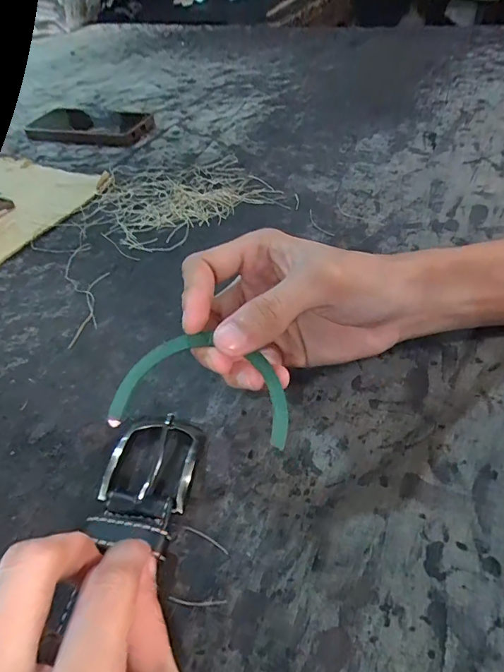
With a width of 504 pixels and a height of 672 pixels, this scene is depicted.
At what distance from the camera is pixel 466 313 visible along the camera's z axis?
250mm

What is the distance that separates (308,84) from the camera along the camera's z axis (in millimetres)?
623

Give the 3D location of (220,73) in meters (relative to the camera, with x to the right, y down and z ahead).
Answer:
(-0.052, -0.432, 0.708)

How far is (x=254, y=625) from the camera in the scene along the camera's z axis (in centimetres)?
17.8

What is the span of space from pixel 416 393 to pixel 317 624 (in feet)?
0.438

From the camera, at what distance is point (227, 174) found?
0.458 m

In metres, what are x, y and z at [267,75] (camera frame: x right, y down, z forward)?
(0.025, -0.417, 0.691)

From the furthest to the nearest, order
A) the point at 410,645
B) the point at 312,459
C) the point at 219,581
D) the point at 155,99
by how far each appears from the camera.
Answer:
the point at 155,99
the point at 312,459
the point at 219,581
the point at 410,645

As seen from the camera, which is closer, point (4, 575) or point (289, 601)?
point (4, 575)

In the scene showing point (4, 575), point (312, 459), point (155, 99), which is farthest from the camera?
point (155, 99)

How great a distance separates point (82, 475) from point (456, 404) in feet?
0.688

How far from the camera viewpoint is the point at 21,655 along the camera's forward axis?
4.44 inches

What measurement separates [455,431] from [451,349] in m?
0.061

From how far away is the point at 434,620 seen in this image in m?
0.173

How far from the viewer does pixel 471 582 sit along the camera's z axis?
18.2cm

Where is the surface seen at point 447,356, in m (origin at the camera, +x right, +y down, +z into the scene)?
(0.122, 0.013, 0.269)

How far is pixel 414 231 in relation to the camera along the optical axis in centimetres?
36.6

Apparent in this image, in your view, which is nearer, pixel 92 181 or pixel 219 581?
pixel 219 581

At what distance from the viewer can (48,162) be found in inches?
20.42

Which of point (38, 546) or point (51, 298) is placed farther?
point (51, 298)

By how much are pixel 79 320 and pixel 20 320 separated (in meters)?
0.046

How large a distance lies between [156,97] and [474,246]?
0.582 meters

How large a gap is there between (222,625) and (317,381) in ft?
0.445
